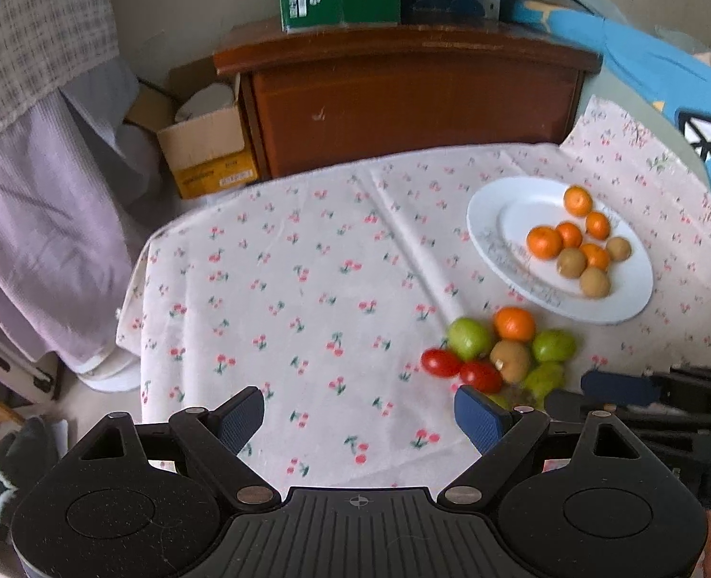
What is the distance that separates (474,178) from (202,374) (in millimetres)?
349

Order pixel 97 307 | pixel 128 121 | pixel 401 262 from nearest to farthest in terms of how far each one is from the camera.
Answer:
1. pixel 401 262
2. pixel 128 121
3. pixel 97 307

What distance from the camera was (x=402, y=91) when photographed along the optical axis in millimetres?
354

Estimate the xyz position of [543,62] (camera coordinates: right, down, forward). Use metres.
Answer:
(0.242, -0.299, 0.345)

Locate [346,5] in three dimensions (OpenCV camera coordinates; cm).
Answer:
(-1.0, -27.3, 26.1)

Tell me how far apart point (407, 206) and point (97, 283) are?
45.8cm

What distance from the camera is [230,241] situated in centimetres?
33.4

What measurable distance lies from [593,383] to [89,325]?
2.048ft

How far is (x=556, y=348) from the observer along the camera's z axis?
0.22 meters

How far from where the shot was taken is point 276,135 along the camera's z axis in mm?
362

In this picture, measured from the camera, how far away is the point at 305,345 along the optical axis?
25.5cm

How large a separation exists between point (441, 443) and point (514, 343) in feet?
0.27

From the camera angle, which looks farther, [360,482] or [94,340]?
[94,340]

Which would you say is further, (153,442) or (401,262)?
(401,262)

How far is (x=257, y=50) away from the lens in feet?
0.90

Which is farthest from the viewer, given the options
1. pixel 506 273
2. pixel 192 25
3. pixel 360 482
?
pixel 192 25

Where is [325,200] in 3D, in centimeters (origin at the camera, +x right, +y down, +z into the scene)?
(-3.2, -9.3, 36.6)

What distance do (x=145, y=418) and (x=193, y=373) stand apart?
2.07 inches

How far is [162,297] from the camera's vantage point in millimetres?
290

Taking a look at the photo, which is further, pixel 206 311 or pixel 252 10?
pixel 252 10

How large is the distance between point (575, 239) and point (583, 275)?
4.3 cm

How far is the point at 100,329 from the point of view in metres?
0.46

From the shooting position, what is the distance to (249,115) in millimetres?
344
